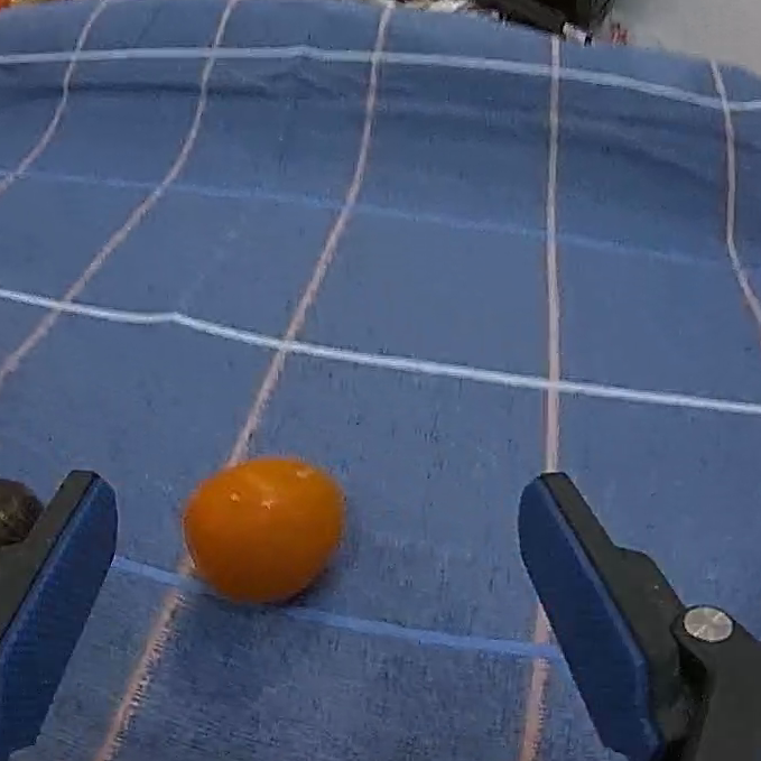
Q1. Can you tell how far the orange at (x=265, y=544) is from the camera?
a) 6 inches b) 12 inches
A1. a)

Q2. Before the grasp: does the orange at (x=265, y=544) fit within a 2.7 inches grip aperture?
a) No b) Yes
A2. b)

